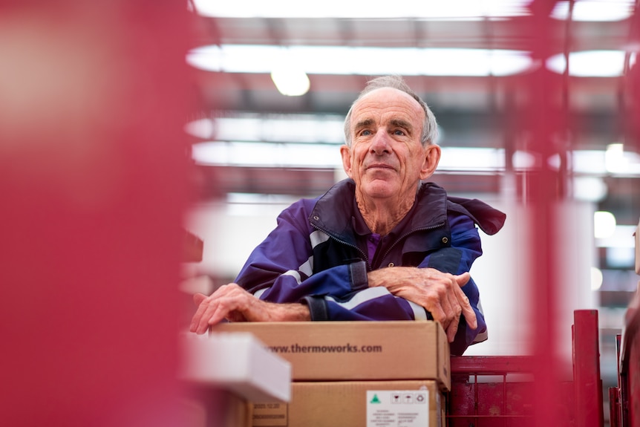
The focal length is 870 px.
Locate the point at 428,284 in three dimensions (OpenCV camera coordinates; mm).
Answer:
(292, 189, 2348)

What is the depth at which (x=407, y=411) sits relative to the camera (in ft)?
6.25

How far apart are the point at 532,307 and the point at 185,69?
0.51m

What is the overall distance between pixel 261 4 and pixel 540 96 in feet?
25.9

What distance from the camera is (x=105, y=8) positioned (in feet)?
2.47

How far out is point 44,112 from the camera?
689 mm

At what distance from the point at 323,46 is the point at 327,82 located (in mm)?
752

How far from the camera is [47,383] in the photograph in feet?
2.22

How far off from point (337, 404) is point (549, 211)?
99cm

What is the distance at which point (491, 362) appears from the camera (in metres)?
2.31

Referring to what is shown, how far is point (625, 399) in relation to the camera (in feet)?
7.80

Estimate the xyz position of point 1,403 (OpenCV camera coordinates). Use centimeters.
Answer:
(-24, 14, 67)

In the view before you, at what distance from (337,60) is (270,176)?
331 centimetres

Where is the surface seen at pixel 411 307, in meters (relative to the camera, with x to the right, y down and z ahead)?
(0.24, 0.25, 2.27)

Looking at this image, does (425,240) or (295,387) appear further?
(425,240)

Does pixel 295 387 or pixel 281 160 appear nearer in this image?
pixel 295 387

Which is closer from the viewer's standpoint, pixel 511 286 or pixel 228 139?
pixel 511 286

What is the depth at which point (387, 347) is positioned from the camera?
76.9 inches

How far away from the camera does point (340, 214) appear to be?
2.86 meters

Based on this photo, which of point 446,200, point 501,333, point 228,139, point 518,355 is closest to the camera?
point 518,355

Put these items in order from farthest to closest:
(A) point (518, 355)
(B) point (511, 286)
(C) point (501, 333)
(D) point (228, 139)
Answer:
(C) point (501, 333)
(D) point (228, 139)
(A) point (518, 355)
(B) point (511, 286)

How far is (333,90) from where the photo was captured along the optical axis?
34.1 feet

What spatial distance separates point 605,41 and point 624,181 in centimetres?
491
